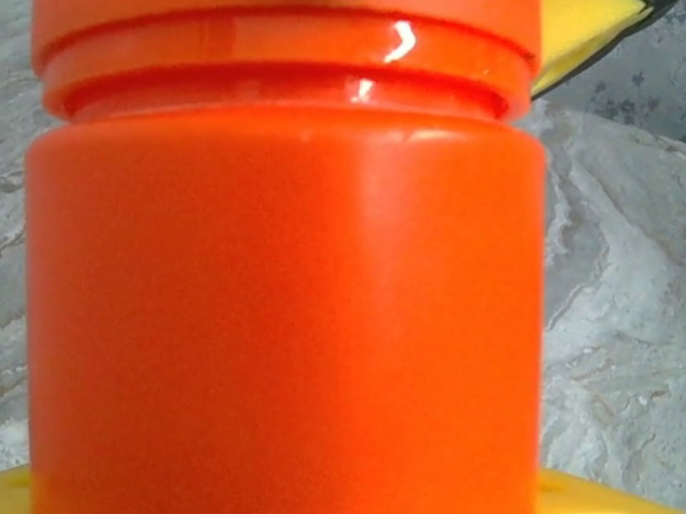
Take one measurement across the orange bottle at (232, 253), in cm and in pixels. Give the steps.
Physical size ~ 4.6 cm
Edges: (27, 253), (541, 253)
Size in the image = 541 - 27 = 514 px
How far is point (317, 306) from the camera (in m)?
0.05
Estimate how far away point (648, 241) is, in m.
0.47
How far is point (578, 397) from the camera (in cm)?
37.1
